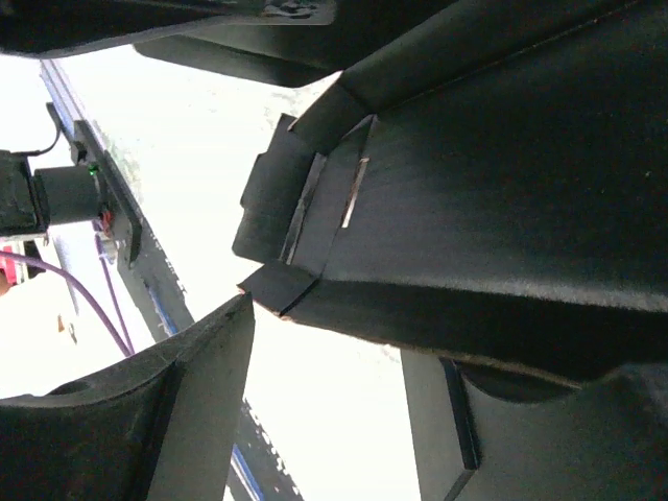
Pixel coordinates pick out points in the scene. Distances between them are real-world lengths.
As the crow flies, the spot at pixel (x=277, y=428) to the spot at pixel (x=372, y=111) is 0.242 m.
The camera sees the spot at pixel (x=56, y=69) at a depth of 0.609 m.
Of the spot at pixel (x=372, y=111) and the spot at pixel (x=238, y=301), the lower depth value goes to the spot at pixel (x=238, y=301).
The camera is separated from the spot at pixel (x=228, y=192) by 0.313 m.
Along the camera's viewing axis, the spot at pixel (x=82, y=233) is 0.647 m out.
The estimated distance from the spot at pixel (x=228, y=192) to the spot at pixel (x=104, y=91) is 0.265 m.
